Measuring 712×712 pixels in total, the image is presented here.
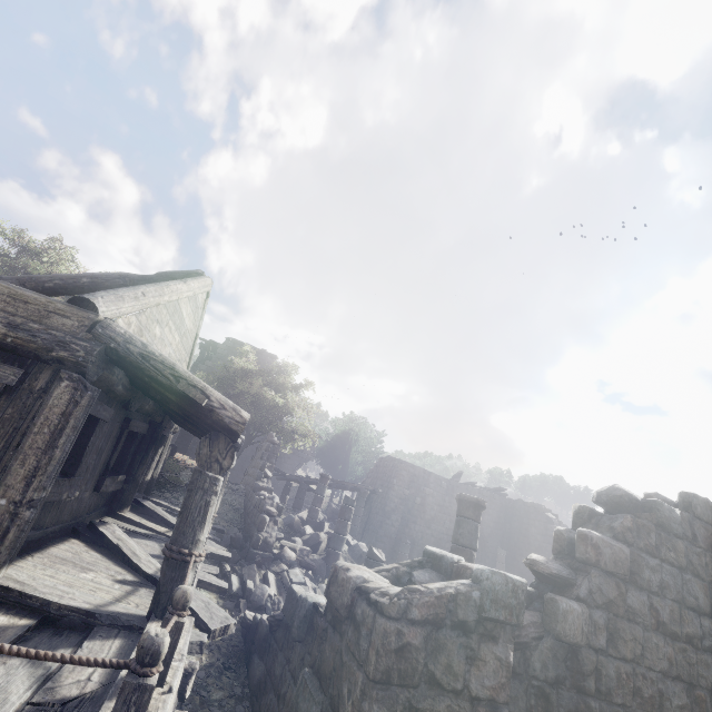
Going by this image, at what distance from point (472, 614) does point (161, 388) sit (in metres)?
4.54

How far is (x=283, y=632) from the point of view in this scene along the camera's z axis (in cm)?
570

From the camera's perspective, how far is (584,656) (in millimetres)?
3893

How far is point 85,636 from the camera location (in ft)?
12.2

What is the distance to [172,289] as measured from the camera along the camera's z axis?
290 inches

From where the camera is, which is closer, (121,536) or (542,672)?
(542,672)

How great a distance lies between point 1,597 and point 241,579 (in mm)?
6704

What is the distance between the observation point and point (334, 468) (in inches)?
1502

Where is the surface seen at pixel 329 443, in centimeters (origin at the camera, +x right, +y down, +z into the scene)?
(-284, 950, 3872)

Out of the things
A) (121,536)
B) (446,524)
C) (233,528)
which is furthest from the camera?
(446,524)

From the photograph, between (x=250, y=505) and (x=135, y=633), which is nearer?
(x=135, y=633)

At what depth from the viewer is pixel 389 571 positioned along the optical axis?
4.16 m

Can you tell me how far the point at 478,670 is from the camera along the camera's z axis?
10.1ft

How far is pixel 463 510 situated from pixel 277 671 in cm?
417

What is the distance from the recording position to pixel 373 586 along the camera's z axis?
11.3 feet

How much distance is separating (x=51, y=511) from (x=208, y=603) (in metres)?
2.70

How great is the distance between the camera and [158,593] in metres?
4.33

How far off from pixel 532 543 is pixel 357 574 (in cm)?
2620

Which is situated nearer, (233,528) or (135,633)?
(135,633)

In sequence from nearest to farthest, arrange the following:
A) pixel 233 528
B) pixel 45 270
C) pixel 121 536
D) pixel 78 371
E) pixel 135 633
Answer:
1. pixel 135 633
2. pixel 78 371
3. pixel 121 536
4. pixel 233 528
5. pixel 45 270

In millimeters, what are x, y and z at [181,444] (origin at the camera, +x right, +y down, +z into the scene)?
(-14725, 7480, 30109)

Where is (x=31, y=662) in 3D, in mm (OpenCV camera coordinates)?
(-2840, 2684, 3117)

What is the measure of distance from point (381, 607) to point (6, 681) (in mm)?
3025
